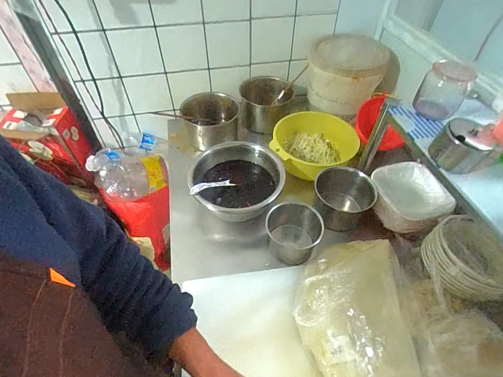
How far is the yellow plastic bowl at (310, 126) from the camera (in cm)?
95.0
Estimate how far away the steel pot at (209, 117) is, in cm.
104.6
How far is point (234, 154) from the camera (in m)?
0.772
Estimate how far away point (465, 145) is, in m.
0.494
